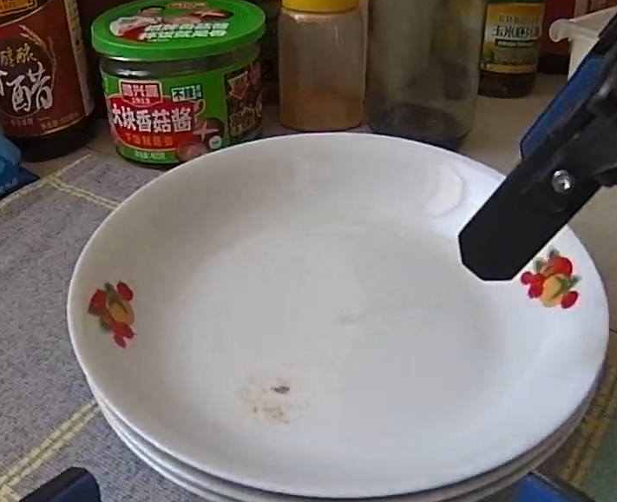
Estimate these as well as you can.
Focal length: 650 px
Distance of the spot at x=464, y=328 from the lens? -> 0.214 m
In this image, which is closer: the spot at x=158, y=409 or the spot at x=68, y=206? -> the spot at x=158, y=409
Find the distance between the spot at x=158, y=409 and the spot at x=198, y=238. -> 0.079 m
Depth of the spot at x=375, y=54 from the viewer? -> 0.357 m
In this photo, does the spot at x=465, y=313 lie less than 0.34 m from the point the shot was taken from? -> yes
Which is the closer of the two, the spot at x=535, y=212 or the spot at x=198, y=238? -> the spot at x=535, y=212
